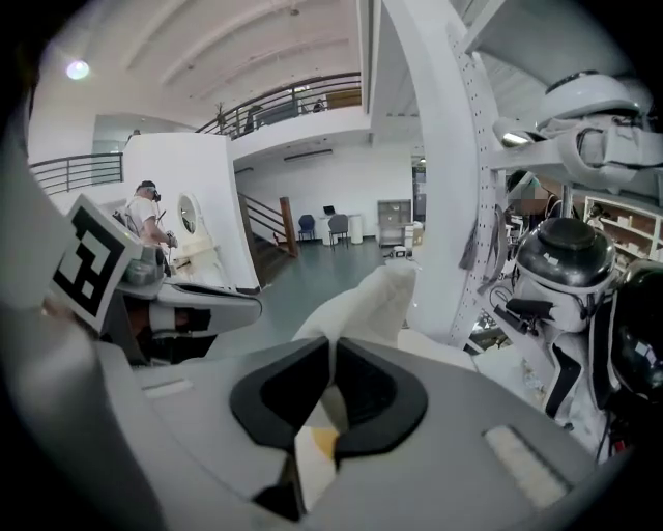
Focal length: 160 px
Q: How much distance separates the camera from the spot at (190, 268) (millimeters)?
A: About 1491 mm.
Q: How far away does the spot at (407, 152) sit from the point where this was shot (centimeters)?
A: About 312.7 cm.
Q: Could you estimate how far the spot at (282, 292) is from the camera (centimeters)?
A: About 197.3 cm.
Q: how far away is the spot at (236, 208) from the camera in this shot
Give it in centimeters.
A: About 162.7 cm.
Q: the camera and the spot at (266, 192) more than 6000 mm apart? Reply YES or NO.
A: NO.
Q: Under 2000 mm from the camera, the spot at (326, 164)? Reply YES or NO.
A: NO.
